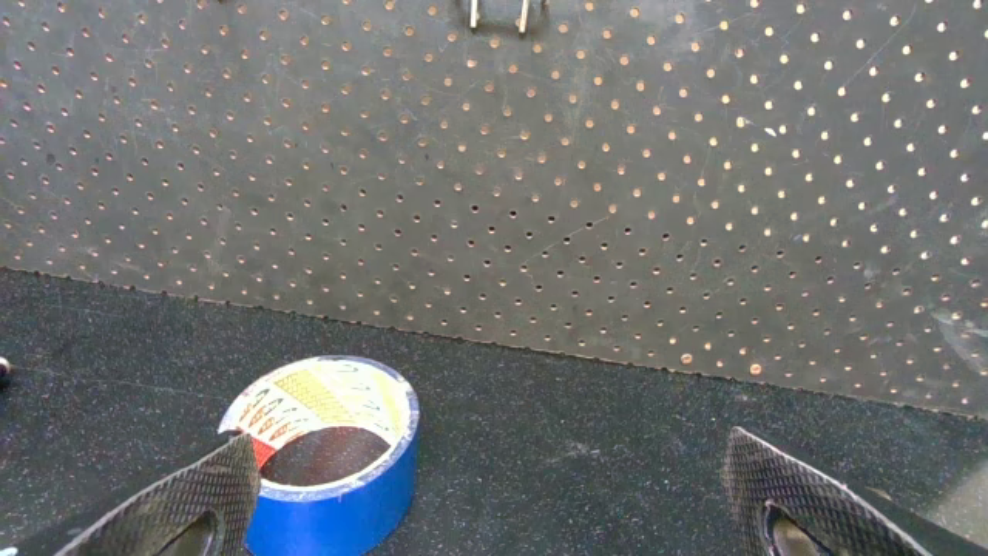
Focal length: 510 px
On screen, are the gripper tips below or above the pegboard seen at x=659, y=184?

In the 2D image, the gripper tips are below the pegboard seen at x=659, y=184.

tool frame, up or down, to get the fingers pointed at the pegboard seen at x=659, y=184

Shift down.

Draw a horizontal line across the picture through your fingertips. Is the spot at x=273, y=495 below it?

Yes.

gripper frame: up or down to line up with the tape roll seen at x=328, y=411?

The gripper should go down.

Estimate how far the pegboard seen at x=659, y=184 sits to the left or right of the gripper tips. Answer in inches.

Looks like 4 inches right.

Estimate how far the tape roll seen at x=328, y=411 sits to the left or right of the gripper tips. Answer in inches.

Looks like 4 inches left.

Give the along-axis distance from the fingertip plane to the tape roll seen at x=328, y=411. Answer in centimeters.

The tape roll seen at x=328, y=411 is 14 centimeters ahead.

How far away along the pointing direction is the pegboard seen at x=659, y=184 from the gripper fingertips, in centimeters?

Close to 24 centimeters.

